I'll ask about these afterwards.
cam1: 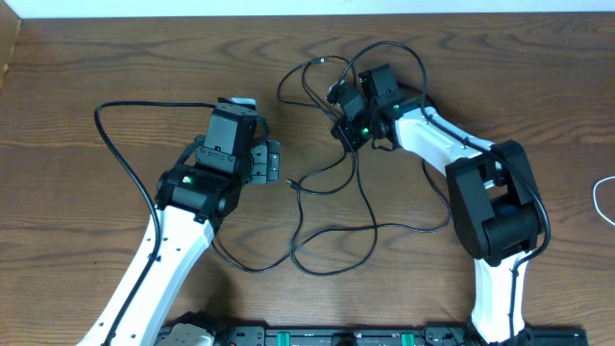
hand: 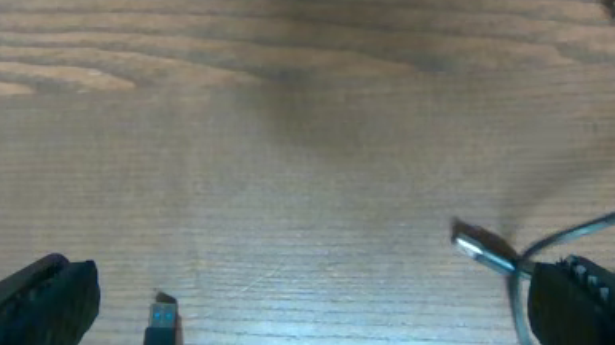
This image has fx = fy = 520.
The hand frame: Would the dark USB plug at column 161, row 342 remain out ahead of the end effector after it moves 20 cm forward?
no
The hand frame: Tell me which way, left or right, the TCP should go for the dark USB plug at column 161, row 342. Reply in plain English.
Left for the dark USB plug at column 161, row 342.
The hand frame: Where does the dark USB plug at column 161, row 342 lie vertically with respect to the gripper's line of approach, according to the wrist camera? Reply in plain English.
Shift 14.9 cm down to line up.
